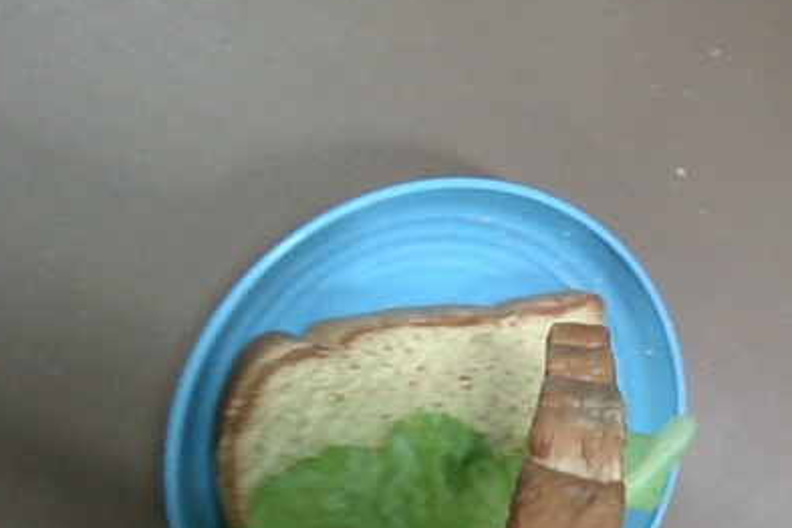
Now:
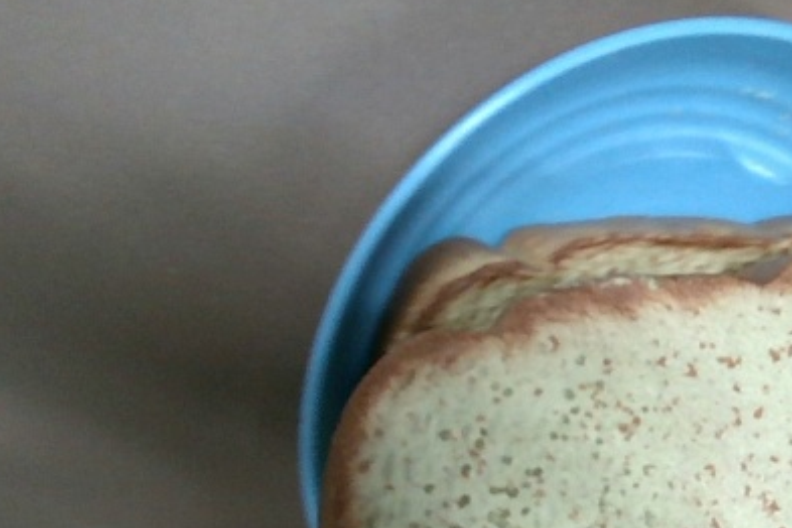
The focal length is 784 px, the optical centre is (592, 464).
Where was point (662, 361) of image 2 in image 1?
[424, 404]
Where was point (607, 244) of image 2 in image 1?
[381, 329]
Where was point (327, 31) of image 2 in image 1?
[165, 198]
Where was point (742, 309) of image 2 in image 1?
[477, 365]
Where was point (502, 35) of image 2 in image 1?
[294, 192]
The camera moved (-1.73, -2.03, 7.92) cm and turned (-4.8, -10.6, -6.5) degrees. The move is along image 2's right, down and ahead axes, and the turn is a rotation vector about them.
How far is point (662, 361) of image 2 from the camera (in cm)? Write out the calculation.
Same point in image 1: (424, 404)
Lens distortion: small
With the camera's turn undone = (424, 404) rotated by (4.8, 10.6, 6.5) degrees = (582, 329)
Parallax in x = 582 - 662 = -80 px
Pixels from centre = 582 - 592 = -10 px
Depth = (focal length * move right - pixels from centre * move ahead) / parallax = (784 * (-1.73) - (-10) * 7.92) / (-80) = (-1356.32 - (-79.2)) / (-80) = -1277.12 / (-80) = 16.0 cm
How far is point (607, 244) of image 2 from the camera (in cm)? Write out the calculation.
Same point in image 1: (381, 329)
Lens distortion: small
With the camera's turn undone = (381, 329) rotated by (4.8, 10.6, 6.5) degrees = (548, 251)
Parallax in x = 548 - 607 = -59 px
Pixels from centre = 548 - 592 = -44 px
Depth = (focal length * move right - pixels from centre * move ahead) / parallax = (784 * (-1.73) - (-44) * 7.92) / (-59) = (-1356.32 - (-348.48)) / (-59) = -1007.84 / (-59) = 17.1 cm
